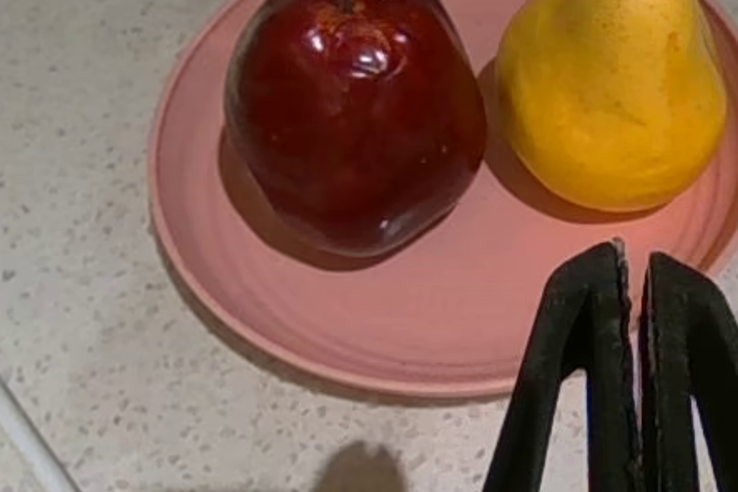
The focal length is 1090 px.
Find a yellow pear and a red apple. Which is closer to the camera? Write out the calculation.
Yellow pear: at (612, 83), depth: about 31.4 cm
Red apple: at (353, 95), depth: about 28.1 cm
Compare the depths: 28.1 < 31.4
Answer: red apple
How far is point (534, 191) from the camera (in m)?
0.351
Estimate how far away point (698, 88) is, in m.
0.322
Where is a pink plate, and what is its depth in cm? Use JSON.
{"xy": [404, 324], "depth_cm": 33.1}
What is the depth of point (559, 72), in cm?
32.1
